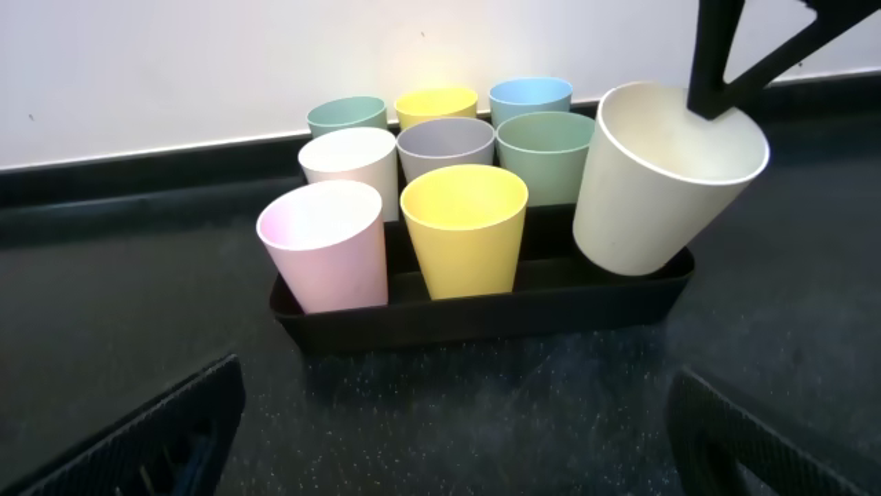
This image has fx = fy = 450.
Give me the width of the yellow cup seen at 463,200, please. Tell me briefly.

Close to 2.5 inches.

